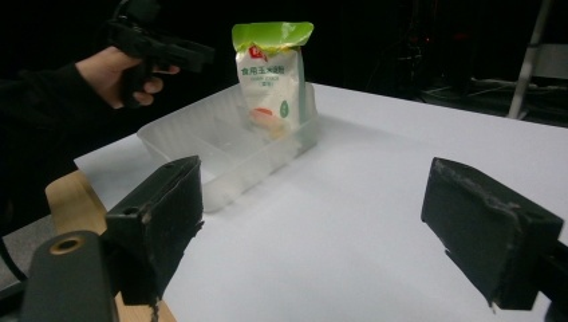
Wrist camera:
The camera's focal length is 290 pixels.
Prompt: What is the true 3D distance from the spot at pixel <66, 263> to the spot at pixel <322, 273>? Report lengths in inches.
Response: I'd say 9.8 inches.

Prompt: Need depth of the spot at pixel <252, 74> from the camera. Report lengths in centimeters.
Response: It's roughly 43.0 centimeters from the lens.

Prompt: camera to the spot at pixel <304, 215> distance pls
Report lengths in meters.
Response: The spot at pixel <304, 215> sits about 0.341 meters away.

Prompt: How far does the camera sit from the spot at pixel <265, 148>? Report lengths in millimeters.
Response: Approximately 379 millimeters.

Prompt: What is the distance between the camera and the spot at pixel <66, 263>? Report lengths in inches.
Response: About 2.1 inches.

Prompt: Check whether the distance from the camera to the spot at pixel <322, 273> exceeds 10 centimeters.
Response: Yes

